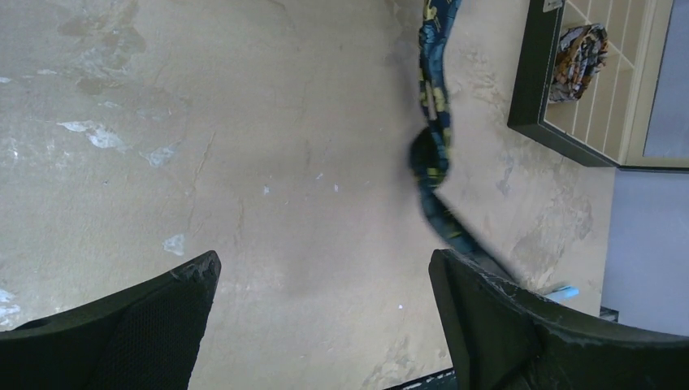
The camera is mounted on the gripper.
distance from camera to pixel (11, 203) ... 221 millimetres
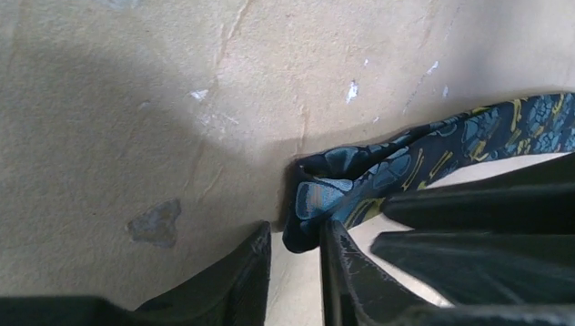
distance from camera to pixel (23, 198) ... 97 millimetres
